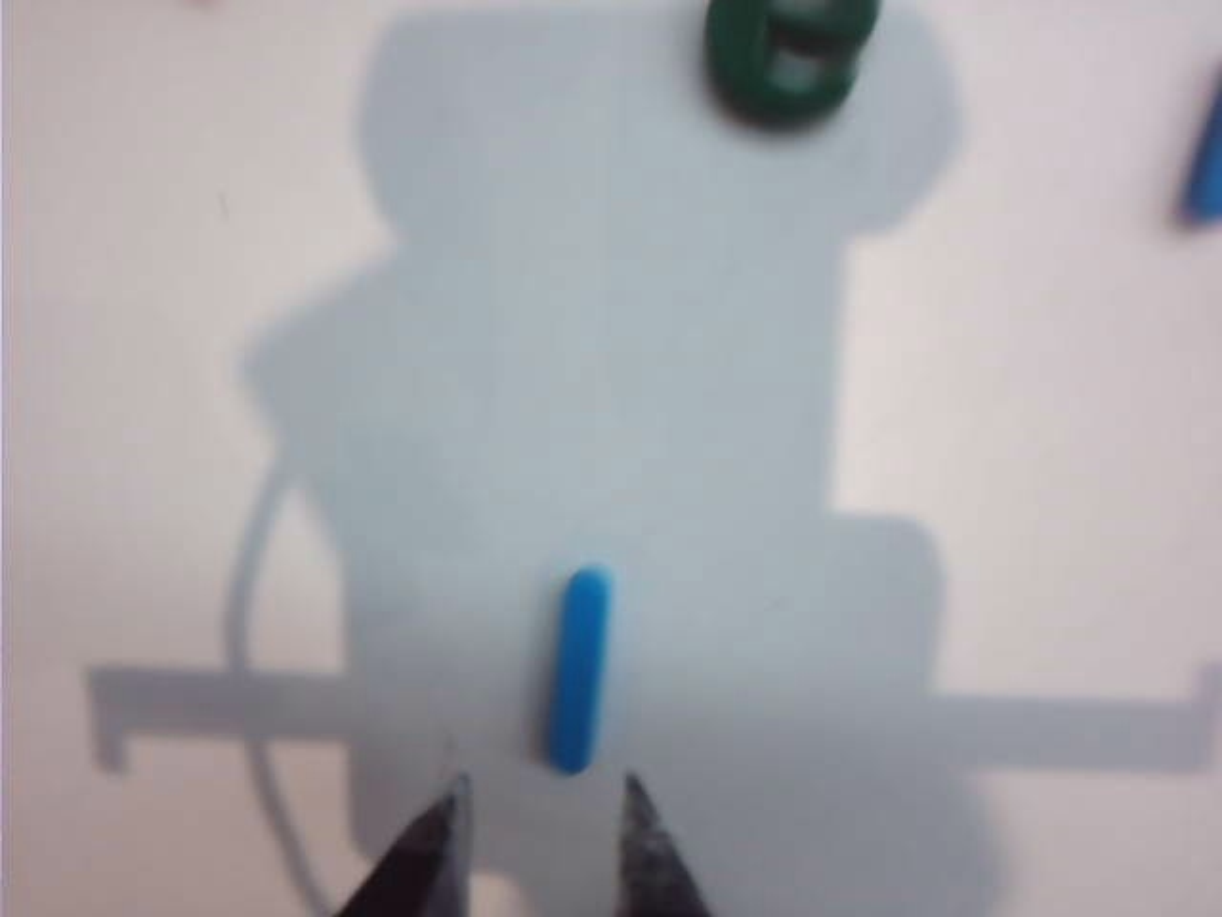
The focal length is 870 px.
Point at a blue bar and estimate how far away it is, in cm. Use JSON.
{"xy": [587, 597], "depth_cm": 13.2}
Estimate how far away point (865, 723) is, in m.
0.14
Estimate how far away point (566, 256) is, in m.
0.12
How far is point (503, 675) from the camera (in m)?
0.14
